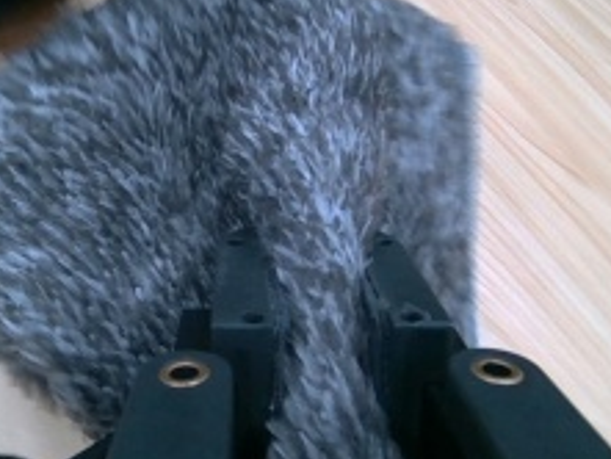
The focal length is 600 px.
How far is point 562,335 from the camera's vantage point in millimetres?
239

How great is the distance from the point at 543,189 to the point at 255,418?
24.3 centimetres

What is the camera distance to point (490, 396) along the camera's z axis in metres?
0.067

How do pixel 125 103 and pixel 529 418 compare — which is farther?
pixel 125 103

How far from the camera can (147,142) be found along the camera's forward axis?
0.366ft

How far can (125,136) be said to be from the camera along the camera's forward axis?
4.39 inches

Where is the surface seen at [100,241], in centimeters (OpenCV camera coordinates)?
(-3.4, 0.2, 9.8)

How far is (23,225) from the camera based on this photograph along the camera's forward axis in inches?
3.85

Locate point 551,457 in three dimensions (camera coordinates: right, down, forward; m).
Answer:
(0.023, 0.021, 0.058)

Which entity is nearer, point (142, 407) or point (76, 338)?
point (142, 407)

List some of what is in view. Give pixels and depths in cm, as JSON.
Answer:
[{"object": "grey furry cloth", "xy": [225, 161], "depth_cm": 10.8}]

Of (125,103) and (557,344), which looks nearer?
(125,103)

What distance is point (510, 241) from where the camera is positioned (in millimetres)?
262

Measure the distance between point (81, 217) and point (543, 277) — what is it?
0.676ft

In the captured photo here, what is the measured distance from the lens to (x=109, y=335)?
9.1 centimetres

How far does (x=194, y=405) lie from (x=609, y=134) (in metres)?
0.315

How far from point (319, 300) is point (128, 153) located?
4.9 cm

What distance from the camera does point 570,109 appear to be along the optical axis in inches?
12.84
